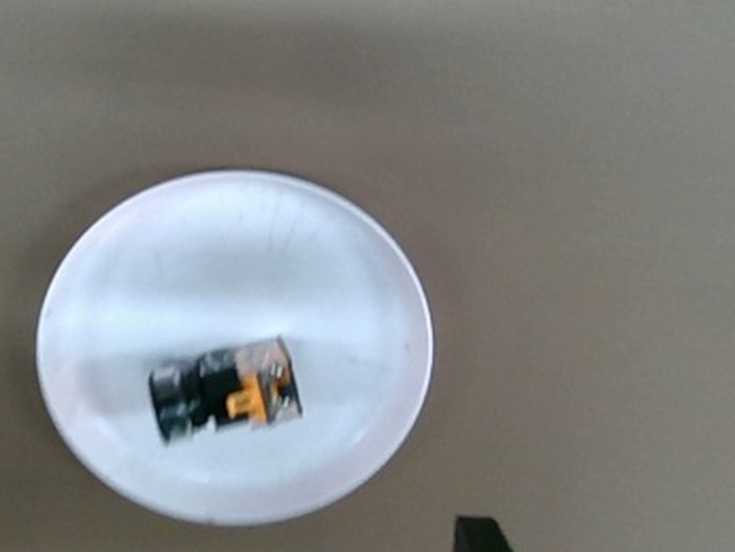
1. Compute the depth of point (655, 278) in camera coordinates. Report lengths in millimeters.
Close to 421 mm.
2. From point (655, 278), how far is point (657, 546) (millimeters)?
Straight line: 165 mm.
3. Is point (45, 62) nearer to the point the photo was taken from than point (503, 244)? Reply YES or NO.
YES
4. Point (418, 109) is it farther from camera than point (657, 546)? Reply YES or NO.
NO
